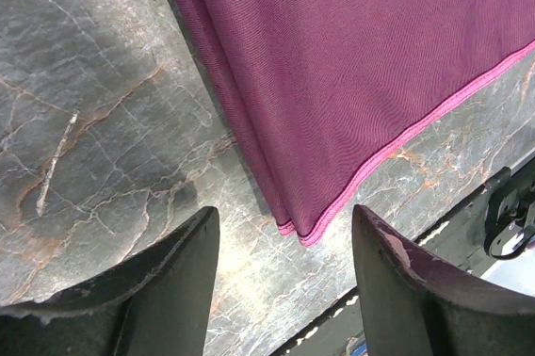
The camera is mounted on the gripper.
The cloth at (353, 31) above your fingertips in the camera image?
Yes
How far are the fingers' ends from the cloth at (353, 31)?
Around 0.079 m
